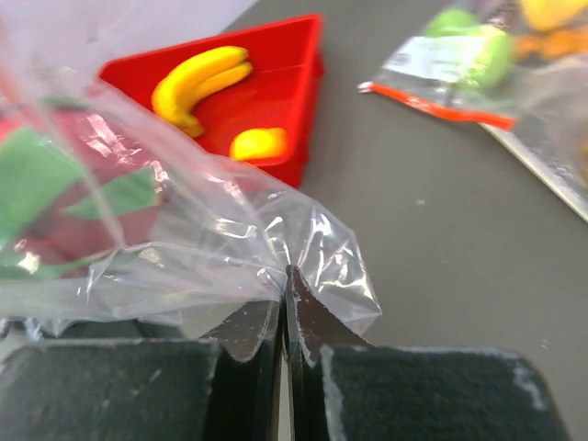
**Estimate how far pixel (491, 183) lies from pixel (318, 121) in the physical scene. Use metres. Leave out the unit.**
0.251

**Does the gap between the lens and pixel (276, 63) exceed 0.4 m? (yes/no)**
yes

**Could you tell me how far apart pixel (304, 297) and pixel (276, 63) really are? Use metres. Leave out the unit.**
0.582

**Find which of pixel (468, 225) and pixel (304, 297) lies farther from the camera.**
pixel (468, 225)

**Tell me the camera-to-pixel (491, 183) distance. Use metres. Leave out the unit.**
0.399

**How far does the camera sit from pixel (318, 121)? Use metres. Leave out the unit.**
0.532

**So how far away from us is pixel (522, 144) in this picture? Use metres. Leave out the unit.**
0.386

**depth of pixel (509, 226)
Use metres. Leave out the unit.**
0.370

